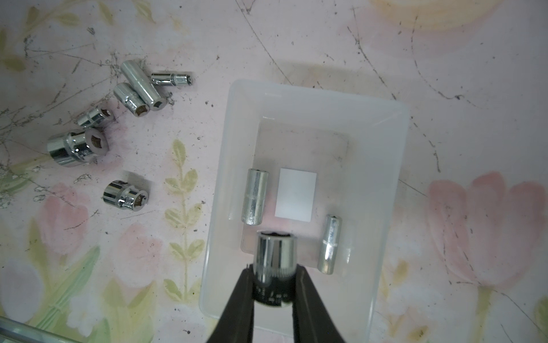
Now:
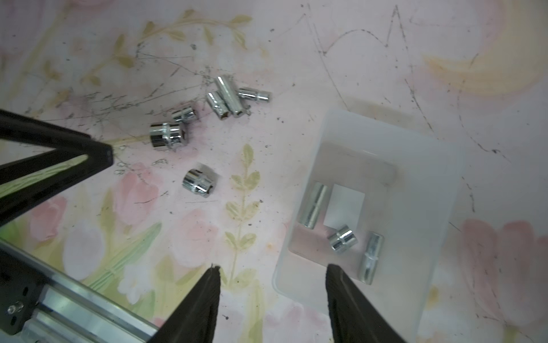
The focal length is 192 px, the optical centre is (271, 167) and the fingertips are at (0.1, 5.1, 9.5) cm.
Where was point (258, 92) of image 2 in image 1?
[175, 75]
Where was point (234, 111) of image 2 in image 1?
[149, 102]
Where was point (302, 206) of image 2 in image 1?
[244, 201]
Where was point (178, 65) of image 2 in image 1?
[78, 57]
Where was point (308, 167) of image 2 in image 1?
[248, 154]
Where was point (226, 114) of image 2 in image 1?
[143, 108]
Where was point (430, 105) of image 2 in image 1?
[381, 54]
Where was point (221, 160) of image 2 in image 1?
[150, 163]
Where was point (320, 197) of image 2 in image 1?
[259, 187]
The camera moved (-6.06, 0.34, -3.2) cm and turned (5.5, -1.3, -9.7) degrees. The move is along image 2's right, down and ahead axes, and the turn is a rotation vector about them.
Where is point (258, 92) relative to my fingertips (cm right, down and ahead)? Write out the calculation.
In image 1: (175, 75)
Lens distortion: small
Without the rotation = (175, 75) rotated by (-5.5, 1.3, 9.7) degrees = (199, 84)
Shift in x = 199 − 258 = -59 px
Pixels from centre = 199 − 271 = -72 px
Depth = (focal length × move right − pixels from centre × move ahead) ÷ shift = (192 × (-6.06) − (-72) × (-3.2)) ÷ (-59) = (-1163.52 − 230.4) ÷ (-59) = -1393.92 ÷ (-59) = 23.6 cm
Right of the camera ≈ -1.5 cm
Down from the camera ≈ -8.5 cm
From the fingertips = (right, down, depth) − fingertips = (-1.5, -8.5, 23.6) − (0.1, 5.1, 9.5) = (-1.6, -13.6, 14.1) cm
Between the fingers? no
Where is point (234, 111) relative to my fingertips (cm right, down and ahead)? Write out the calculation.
In image 1: (149, 102)
Lens distortion: small
Without the rotation = (149, 102) rotated by (-5.5, 1.3, 9.7) degrees = (169, 104)
Shift in x = 169 − 234 = -65 px
Pixels from centre = 169 − 271 = -102 px
Depth = (focal length × move right − pixels from centre × move ahead) ÷ shift = (192 × (-6.06) − (-102) × (-3.2)) ÷ (-65) = (-1163.52 − 326.4) ÷ (-65) = -1489.92 ÷ (-65) = 22.9 cm
Right of the camera ≈ -4.4 cm
Down from the camera ≈ -6.3 cm
From the fingertips = (right, down, depth) − fingertips = (-4.4, -6.3, 22.9) − (0.1, 5.1, 9.5) = (-4.5, -11.4, 13.4) cm
Between the fingers? no
